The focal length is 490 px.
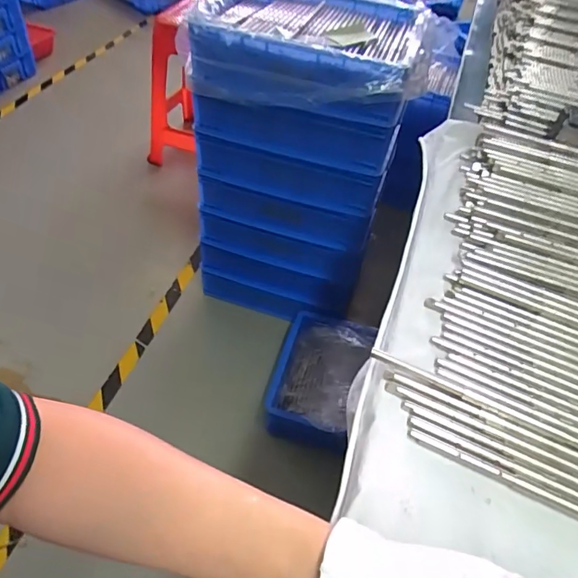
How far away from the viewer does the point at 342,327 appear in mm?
1169

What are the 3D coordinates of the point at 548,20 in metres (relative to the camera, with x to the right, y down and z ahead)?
(0.373, -0.386, 0.726)

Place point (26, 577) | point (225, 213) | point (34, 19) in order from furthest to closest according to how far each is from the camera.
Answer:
point (34, 19) → point (225, 213) → point (26, 577)

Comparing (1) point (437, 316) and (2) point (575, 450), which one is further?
(1) point (437, 316)

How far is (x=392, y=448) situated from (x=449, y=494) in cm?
4.5

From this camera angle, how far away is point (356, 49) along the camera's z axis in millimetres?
891

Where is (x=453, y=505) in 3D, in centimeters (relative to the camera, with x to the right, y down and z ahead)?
(10.7, 14.1, 32.2)

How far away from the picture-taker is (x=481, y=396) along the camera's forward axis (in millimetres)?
369

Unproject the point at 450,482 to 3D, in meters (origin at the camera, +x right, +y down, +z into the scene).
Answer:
(0.108, 0.129, 0.331)

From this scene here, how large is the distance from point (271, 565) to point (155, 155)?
5.415 ft

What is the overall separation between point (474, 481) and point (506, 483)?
0.022 metres

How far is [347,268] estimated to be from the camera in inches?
44.86

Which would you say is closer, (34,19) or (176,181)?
(176,181)

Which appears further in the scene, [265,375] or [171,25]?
[171,25]

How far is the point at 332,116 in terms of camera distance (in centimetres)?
88.7

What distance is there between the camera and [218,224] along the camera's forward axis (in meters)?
1.185

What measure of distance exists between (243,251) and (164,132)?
0.654 m

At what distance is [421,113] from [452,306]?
1.067 meters

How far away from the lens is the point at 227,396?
3.833ft

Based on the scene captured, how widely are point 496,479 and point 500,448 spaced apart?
22 mm

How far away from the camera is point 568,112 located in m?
0.563

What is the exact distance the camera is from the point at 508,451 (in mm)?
346

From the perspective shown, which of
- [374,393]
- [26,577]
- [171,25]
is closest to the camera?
[374,393]
